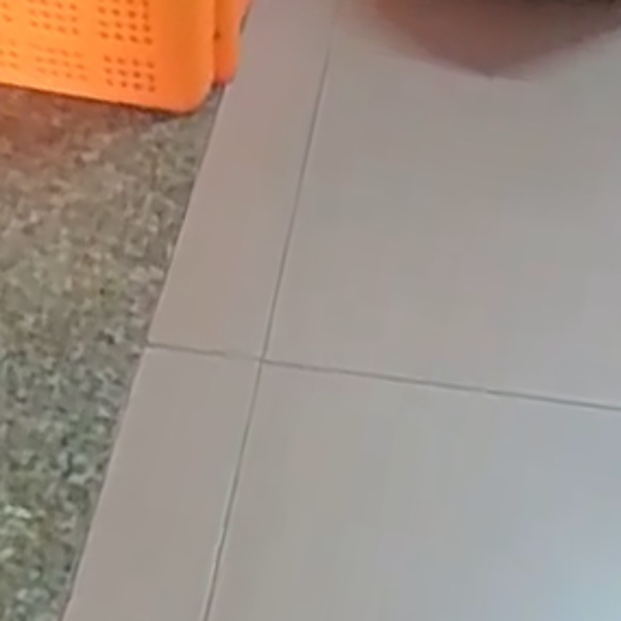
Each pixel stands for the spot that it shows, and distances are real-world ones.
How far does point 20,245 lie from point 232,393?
0.249 meters

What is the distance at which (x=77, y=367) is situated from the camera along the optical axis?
43.78 inches

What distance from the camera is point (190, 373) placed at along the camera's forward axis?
1.158 m

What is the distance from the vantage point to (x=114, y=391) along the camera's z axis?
1093 mm

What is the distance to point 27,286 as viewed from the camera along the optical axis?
1176 millimetres

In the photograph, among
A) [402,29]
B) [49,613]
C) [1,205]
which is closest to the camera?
[49,613]

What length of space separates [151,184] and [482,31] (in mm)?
527

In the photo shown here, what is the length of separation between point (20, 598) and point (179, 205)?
0.450 metres

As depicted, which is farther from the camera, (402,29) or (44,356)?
(402,29)

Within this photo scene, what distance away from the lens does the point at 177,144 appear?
1304mm

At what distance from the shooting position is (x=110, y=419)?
3.537 feet

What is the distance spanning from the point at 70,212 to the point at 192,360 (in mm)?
219

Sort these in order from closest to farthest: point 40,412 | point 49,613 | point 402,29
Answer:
1. point 49,613
2. point 40,412
3. point 402,29

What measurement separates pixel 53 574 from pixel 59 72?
57.5cm

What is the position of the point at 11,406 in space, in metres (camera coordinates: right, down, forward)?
(-0.248, 0.079, 1.085)

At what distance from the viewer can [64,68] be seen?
132.9cm

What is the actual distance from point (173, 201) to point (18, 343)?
230 millimetres

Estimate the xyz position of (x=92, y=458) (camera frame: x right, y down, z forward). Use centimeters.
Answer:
(-17.5, 11.9, 105.4)

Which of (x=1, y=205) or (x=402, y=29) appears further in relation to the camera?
(x=402, y=29)

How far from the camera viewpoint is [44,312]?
115.6cm

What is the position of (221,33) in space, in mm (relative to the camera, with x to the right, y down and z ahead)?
(-92, -284, 1326)

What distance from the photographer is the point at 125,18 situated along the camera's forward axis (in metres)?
1.264
